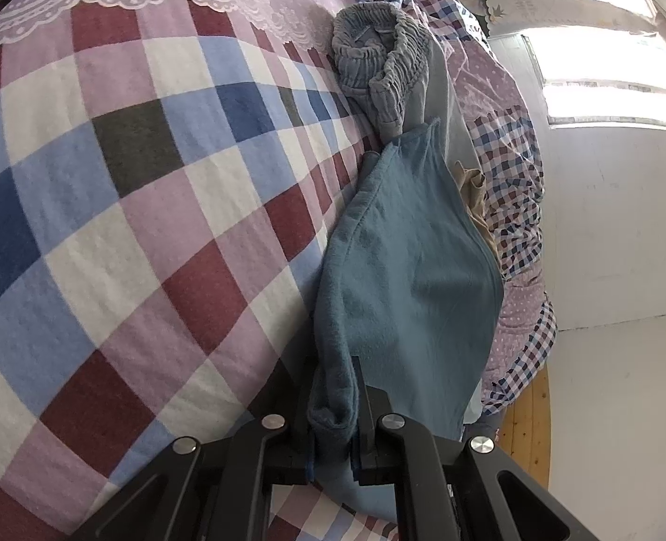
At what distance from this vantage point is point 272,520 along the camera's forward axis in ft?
0.28

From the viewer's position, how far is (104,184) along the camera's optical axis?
0.171 ft

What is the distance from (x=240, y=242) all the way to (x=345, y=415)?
0.209 ft

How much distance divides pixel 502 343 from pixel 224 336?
949mm

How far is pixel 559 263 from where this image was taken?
1.14m

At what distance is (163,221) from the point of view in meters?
0.07

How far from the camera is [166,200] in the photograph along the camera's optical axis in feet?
0.22

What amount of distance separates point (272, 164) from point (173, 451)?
104 millimetres

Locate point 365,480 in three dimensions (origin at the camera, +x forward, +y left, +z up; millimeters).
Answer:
(63, -9, -57)

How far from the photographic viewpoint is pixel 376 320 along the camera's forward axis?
0.16 m

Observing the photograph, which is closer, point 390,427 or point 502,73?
point 390,427

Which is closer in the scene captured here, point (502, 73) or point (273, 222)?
point (273, 222)

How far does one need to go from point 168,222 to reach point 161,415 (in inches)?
2.05

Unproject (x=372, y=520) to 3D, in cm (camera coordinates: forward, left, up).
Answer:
(15.4, -3.1, -18.5)

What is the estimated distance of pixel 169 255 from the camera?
6.8cm

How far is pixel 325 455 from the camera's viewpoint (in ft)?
0.26

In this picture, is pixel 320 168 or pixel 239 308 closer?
pixel 239 308
